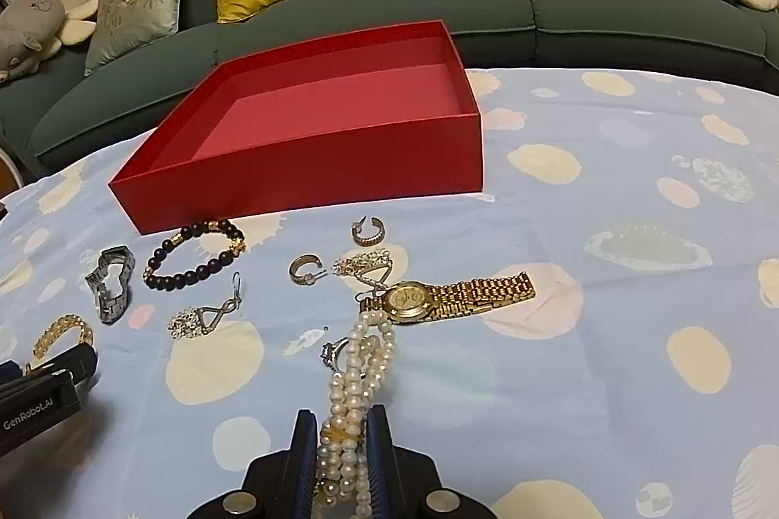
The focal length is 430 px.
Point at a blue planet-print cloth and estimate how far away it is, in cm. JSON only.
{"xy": [691, 386], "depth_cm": 12.6}
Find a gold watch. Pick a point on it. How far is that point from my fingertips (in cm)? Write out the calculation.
Where the fingertips would meet: at (343, 427), depth ≈ 12.9 cm
Gold watch: at (406, 302), depth ≈ 19.2 cm
Forward = object depth - fingertip depth = 19.2 - 12.9 = 6.3 cm
Right of the fingertips ≈ 2.9 cm
Down from the fingertips ≈ -4.0 cm
Straight-line distance = sqrt(forward^2 + right^2 + down^2) = sqrt(6.3^2 + 2.9^2 + (-4.0)^2) = 8.0 cm
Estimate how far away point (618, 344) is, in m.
0.149
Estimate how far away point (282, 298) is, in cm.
21.4
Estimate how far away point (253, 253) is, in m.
0.244
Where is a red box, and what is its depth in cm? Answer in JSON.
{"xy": [387, 99], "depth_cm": 34.1}
